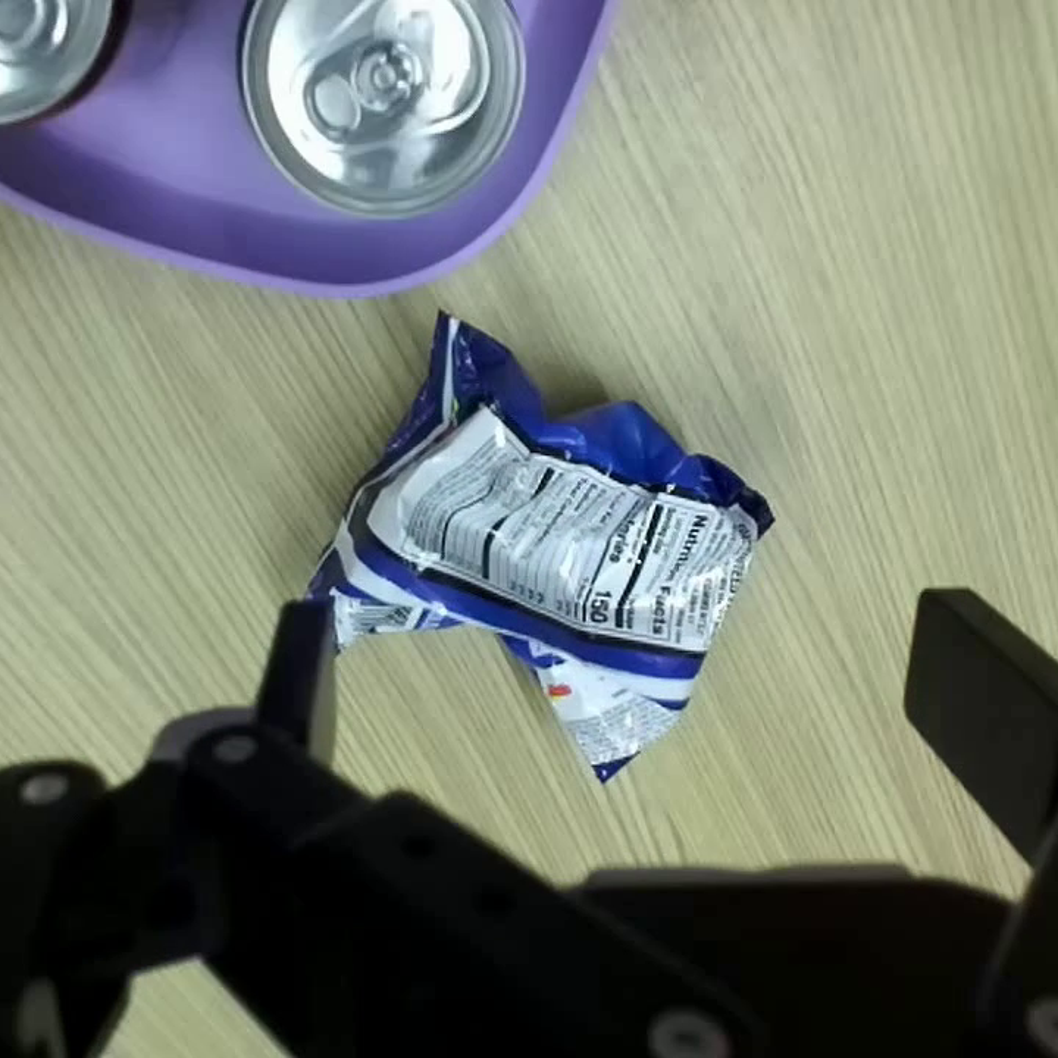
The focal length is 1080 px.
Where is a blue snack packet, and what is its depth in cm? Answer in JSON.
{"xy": [538, 526], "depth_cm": 31.3}
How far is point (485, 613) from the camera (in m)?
0.317
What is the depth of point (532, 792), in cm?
41.9
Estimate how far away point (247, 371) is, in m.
0.335
